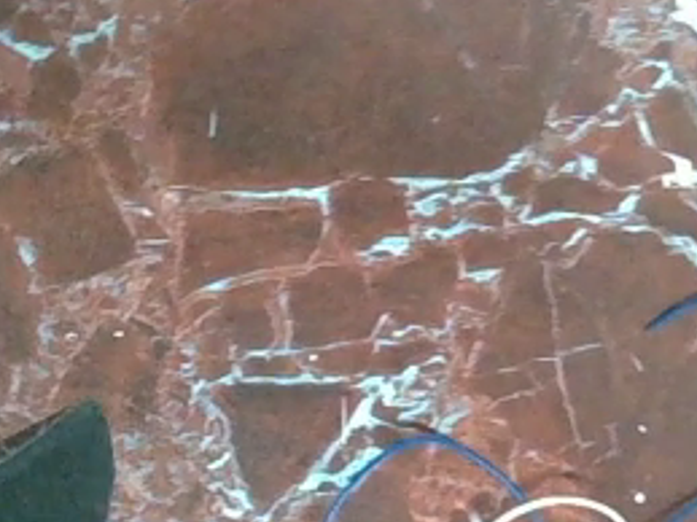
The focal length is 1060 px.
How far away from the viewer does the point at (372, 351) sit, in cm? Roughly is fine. about 32 cm
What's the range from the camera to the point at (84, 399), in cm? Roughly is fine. about 28 cm
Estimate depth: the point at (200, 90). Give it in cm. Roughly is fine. about 30 cm
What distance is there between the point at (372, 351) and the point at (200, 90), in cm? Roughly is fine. about 9 cm
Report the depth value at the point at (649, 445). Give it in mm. about 372 mm
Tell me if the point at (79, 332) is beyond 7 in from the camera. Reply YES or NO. YES
